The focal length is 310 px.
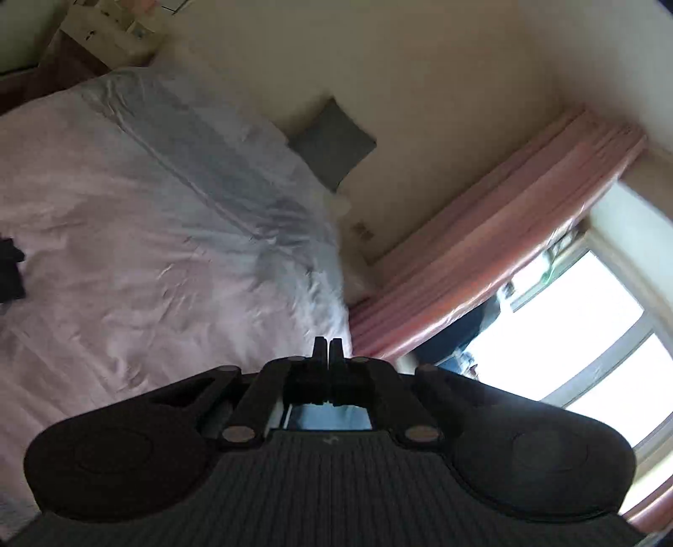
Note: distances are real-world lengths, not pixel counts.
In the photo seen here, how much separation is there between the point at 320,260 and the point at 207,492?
51.78 inches

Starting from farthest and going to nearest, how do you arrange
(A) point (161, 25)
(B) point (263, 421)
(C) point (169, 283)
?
(A) point (161, 25), (C) point (169, 283), (B) point (263, 421)

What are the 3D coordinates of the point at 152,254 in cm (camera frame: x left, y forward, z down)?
(44.3, 69.3, -3.9)

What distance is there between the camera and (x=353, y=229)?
2.15 meters

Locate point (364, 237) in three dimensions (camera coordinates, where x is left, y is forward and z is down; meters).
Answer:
(-0.230, 2.179, -0.230)

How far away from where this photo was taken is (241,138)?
1.26 meters

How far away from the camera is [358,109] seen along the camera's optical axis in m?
1.64

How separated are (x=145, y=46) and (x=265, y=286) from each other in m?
1.48

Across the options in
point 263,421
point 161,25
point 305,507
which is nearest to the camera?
point 305,507

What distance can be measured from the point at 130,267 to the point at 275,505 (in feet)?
2.39

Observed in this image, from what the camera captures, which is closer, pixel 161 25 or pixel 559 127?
pixel 161 25

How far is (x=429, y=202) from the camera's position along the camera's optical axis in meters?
2.03

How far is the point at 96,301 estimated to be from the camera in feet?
1.62

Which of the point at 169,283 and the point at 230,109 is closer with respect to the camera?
the point at 169,283

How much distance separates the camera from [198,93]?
1127 mm

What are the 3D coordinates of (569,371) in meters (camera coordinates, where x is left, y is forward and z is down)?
(-1.579, 1.575, 0.670)

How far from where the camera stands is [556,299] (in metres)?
1.88

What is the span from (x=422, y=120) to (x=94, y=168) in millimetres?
1701

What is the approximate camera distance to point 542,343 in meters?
1.82

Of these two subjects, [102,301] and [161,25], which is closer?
[102,301]

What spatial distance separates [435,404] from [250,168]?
4.374ft

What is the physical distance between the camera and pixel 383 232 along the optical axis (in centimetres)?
215.7

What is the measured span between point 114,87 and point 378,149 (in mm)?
1464
